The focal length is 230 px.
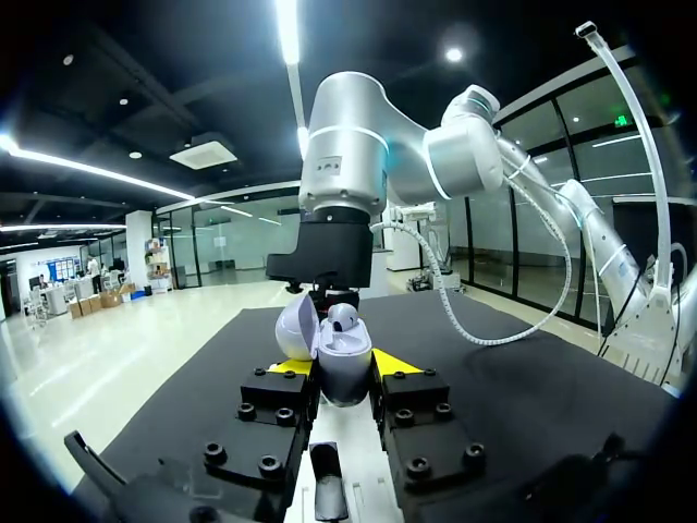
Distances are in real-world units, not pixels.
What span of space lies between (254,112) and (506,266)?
388.8 centimetres

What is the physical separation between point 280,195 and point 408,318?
4.967 m

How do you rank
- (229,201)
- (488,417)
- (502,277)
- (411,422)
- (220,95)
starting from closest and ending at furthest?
1. (411,422)
2. (488,417)
3. (220,95)
4. (502,277)
5. (229,201)

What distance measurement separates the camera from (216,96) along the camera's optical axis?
1.810 metres

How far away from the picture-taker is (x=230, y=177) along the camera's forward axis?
13.848 feet

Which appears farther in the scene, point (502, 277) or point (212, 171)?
point (212, 171)

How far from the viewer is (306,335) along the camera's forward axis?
0.101 metres

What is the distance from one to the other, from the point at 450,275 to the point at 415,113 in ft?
7.754

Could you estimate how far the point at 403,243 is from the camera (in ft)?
15.664

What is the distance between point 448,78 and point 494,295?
2.787m

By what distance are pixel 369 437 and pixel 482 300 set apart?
2.835 meters

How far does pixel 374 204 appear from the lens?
22.3cm

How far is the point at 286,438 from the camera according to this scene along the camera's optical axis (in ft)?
0.176

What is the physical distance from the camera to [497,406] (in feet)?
0.584

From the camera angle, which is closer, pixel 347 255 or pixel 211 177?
pixel 347 255

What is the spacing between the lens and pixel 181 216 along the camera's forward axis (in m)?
4.537

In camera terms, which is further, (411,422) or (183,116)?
(183,116)

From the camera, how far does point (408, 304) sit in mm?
608

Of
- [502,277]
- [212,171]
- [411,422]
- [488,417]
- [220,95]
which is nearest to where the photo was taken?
[411,422]

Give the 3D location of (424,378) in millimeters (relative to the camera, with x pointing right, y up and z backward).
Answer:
(29, -45, -80)

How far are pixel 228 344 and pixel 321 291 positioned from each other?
33.9 centimetres

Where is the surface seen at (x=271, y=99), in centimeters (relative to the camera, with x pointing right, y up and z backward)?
(-100.5, 207.5, -219.7)

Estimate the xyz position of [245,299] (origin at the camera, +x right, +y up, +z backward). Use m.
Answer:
(-1.740, -0.552, -3.450)
